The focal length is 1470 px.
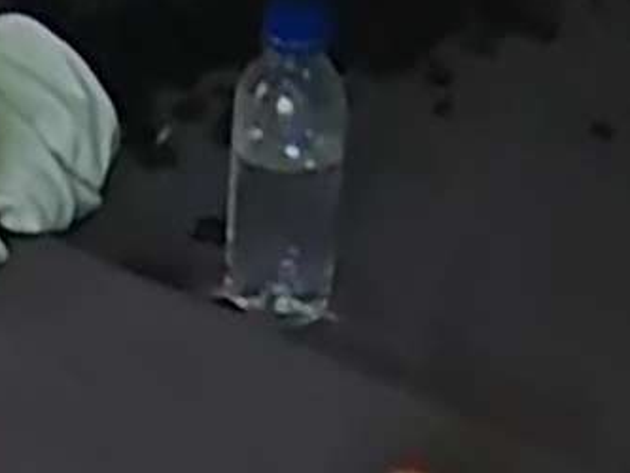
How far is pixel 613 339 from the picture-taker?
77.7cm

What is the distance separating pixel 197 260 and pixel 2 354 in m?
0.177

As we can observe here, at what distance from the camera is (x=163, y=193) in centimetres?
94.4

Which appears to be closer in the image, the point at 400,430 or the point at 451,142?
the point at 400,430

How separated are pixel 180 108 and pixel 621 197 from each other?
327 mm

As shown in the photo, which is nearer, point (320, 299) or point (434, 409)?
point (434, 409)

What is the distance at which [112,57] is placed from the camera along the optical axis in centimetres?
119.6

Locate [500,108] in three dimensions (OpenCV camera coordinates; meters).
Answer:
(0.144, -0.099, 1.144)

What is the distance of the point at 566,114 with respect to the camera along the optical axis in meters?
1.116

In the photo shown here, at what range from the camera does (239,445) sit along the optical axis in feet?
2.140

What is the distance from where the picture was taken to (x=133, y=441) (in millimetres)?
646

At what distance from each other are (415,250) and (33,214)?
1.214 ft

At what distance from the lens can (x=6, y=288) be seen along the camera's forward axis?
776 mm

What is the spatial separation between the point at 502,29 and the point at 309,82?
1.467 feet

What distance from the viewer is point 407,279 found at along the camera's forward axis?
1104 mm

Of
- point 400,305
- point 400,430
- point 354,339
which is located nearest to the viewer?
point 400,430

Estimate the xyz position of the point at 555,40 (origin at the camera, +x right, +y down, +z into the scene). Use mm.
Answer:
(193, -157, 1191)

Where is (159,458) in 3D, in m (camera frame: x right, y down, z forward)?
(-0.068, 0.097, 0.640)

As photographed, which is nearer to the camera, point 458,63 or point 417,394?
point 417,394

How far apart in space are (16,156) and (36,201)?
0.027 m

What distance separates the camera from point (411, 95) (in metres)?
1.155

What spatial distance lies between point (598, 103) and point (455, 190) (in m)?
0.127

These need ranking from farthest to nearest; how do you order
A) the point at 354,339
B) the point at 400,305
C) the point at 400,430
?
the point at 400,305, the point at 354,339, the point at 400,430
